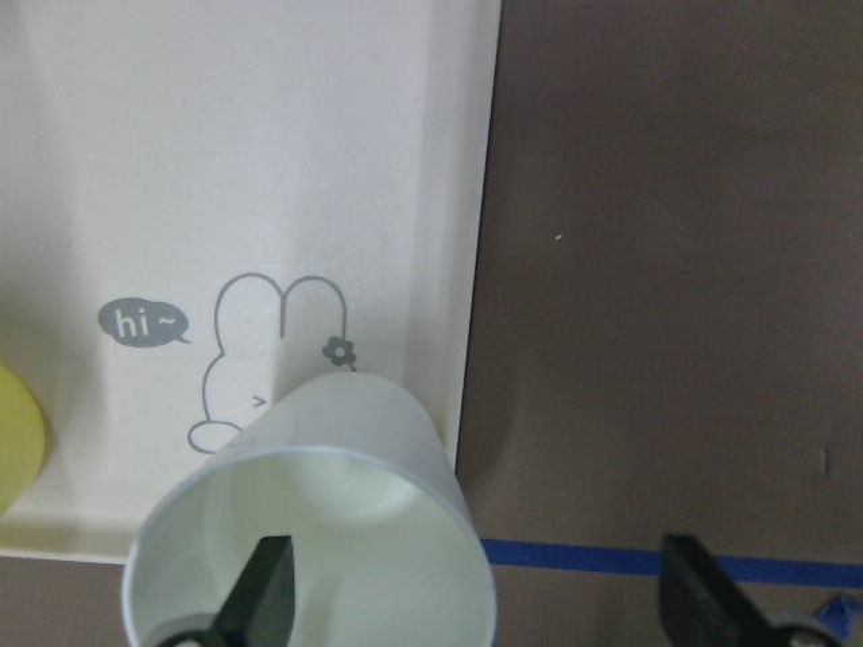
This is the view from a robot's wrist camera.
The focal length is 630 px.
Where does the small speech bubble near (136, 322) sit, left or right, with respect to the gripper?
Left.

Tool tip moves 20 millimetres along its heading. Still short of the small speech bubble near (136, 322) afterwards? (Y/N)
Y.

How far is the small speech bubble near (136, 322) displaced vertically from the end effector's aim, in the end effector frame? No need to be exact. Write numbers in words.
Up fifty-four millimetres.

